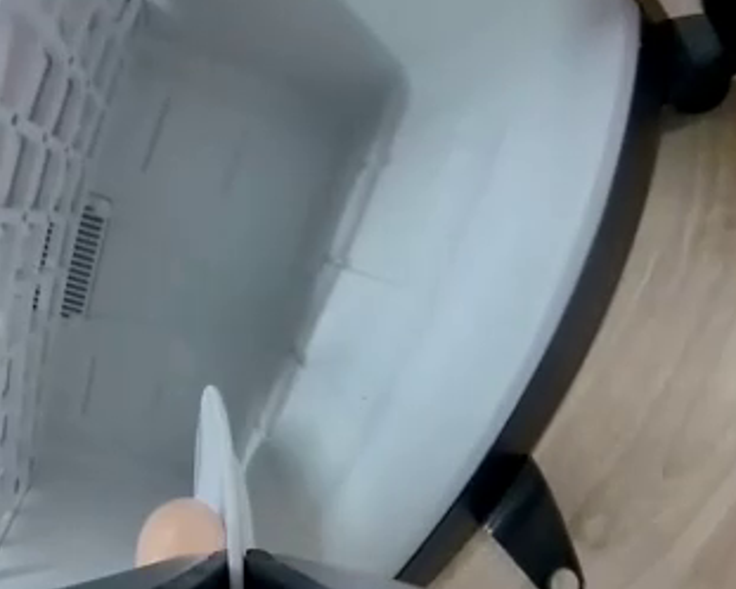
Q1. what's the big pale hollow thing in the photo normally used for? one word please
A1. storage

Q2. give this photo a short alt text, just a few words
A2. gripper reaching into a pale plastic container

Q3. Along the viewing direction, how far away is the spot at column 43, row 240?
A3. 15.0 centimeters.

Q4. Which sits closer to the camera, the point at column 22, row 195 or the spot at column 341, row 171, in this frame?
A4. The point at column 22, row 195.

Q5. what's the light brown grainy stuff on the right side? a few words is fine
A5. a wood-look surface

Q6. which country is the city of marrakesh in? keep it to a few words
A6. morocco

